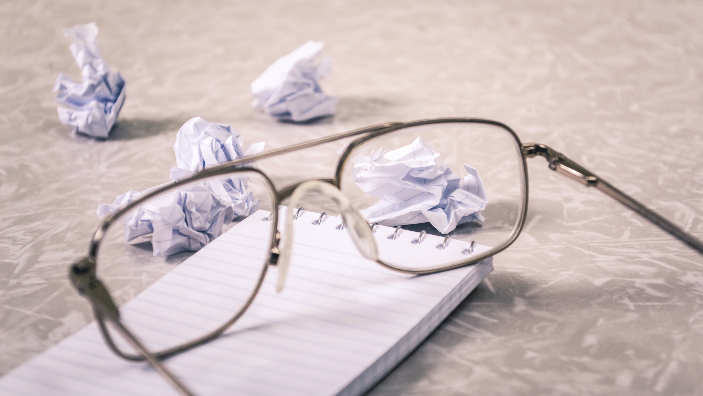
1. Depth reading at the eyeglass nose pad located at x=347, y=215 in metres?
~0.248 meters
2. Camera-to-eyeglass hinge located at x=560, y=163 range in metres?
~0.270 meters
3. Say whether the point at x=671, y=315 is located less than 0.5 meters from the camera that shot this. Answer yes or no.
yes
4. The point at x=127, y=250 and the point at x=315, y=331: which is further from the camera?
the point at x=127, y=250
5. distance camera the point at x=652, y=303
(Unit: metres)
~0.261 meters
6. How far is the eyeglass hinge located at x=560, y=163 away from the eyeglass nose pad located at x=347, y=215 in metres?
~0.069 meters
